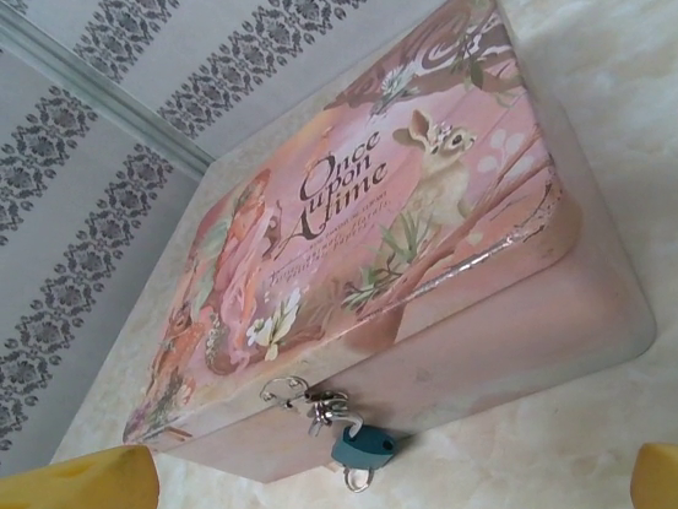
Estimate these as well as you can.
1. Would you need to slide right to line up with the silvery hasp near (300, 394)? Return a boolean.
false
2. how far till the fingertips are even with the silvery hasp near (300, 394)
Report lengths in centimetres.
roughly 8.0 cm
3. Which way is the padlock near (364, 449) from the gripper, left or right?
left
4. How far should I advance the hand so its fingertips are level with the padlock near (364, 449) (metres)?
roughly 0.092 m
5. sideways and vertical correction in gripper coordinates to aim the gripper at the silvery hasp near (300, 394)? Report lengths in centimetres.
3.5 cm left; 4.5 cm down
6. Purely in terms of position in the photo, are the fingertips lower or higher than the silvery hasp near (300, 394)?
lower
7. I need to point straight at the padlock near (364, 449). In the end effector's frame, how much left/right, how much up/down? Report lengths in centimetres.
1.2 cm left; 8.4 cm down
